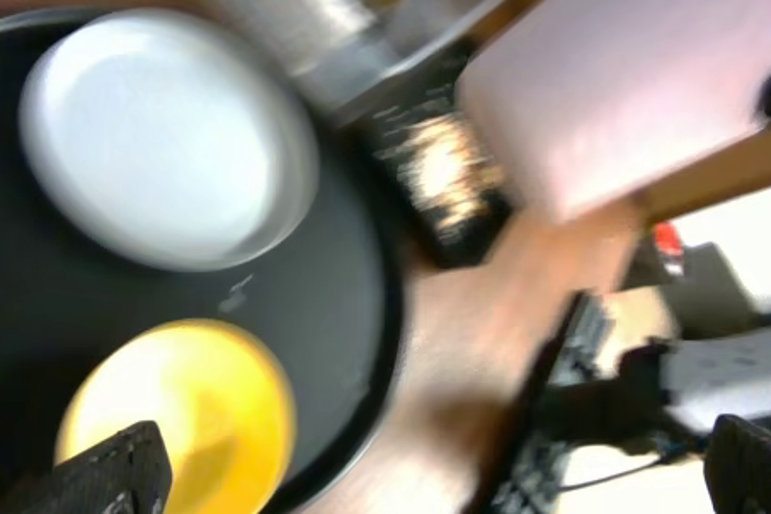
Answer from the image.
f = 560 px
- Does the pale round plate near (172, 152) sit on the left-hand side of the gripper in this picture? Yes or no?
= Yes.
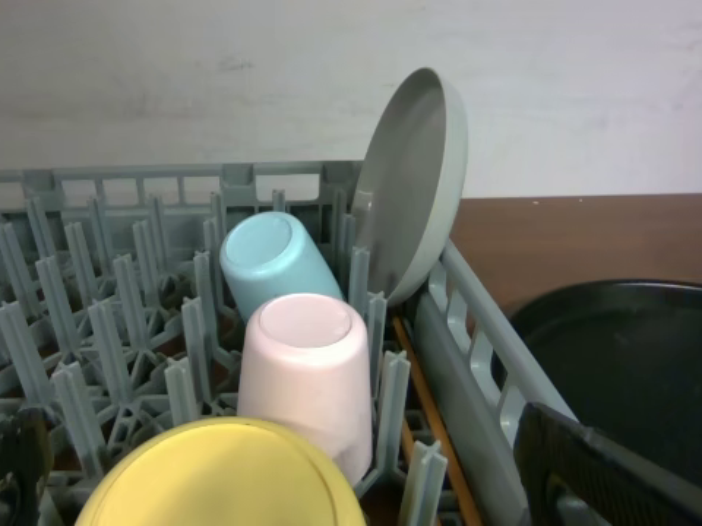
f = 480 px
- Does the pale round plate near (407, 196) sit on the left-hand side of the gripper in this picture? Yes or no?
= No.
